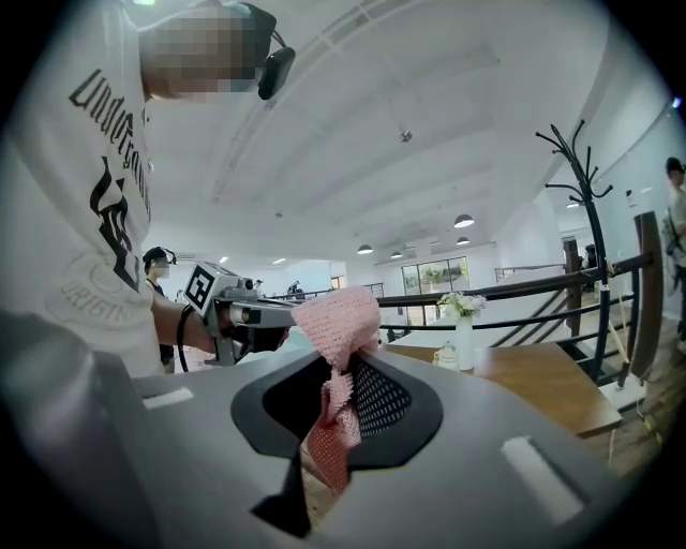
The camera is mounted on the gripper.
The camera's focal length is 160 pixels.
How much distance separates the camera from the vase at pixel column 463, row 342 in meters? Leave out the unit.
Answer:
0.55
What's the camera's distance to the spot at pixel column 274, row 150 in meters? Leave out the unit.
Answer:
2.46
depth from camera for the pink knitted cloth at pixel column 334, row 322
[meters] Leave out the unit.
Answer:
0.09
